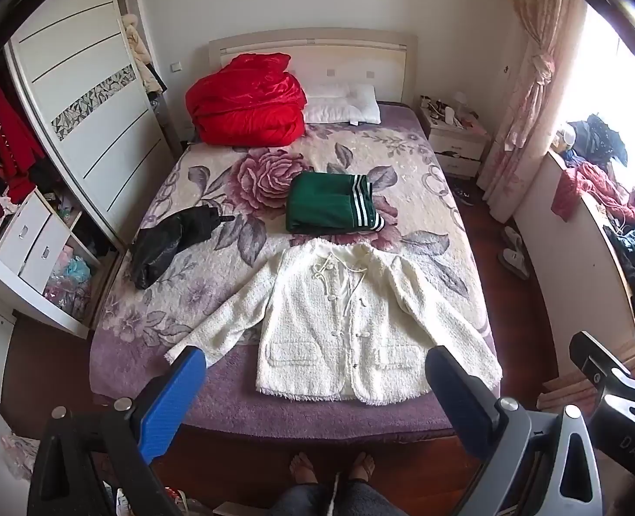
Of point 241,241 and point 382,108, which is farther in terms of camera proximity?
point 382,108

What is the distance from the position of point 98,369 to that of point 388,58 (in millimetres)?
2234

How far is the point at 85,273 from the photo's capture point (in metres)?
1.206

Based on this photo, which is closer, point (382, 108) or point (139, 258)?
point (139, 258)

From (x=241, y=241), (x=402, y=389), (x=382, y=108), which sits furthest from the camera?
(x=382, y=108)

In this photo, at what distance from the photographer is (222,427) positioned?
24.14 inches

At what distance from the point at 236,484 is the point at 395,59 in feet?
8.700

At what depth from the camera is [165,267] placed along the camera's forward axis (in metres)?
0.869

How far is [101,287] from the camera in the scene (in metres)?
1.295

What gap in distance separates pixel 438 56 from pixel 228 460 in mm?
2818

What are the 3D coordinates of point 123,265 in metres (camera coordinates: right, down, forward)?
(-0.794, 0.022, 0.888)

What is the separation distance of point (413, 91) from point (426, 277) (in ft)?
5.039

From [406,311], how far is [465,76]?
6.273ft

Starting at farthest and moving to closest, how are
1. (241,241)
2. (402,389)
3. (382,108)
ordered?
(382,108) > (241,241) > (402,389)

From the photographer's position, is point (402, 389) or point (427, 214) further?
point (427, 214)

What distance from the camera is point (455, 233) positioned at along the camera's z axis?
36.37 inches

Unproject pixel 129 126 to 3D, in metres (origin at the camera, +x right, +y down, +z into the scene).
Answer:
(-1.204, -0.867, 1.268)

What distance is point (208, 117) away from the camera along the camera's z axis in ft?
3.849

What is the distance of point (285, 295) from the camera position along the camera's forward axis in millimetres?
788

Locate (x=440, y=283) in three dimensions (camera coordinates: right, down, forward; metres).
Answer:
(0.404, 0.079, 0.811)

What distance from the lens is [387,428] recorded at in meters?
0.601

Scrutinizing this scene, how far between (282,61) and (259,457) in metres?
2.208

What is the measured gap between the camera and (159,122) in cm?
161.0
